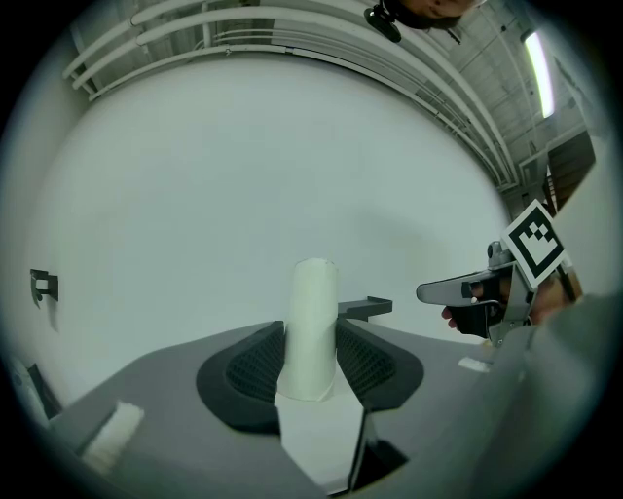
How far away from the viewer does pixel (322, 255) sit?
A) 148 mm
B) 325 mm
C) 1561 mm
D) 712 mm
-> B
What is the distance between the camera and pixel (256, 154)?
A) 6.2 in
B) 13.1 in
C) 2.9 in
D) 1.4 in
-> B
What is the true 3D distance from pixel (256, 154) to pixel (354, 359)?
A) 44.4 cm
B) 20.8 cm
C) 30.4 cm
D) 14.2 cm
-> A
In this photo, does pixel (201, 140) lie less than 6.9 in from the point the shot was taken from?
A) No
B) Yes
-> A
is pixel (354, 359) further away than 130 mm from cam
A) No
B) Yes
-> A
